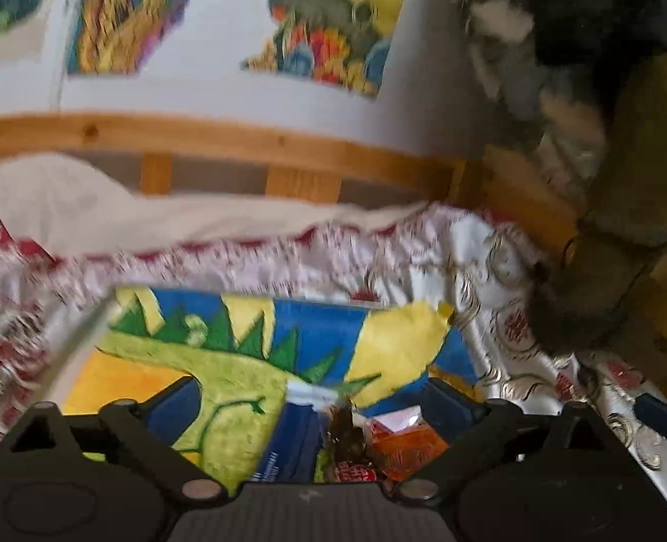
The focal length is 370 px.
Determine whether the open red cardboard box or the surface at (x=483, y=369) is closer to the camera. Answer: No open red cardboard box in view
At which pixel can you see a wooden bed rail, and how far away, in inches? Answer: (x=218, y=137), 19.2 inches
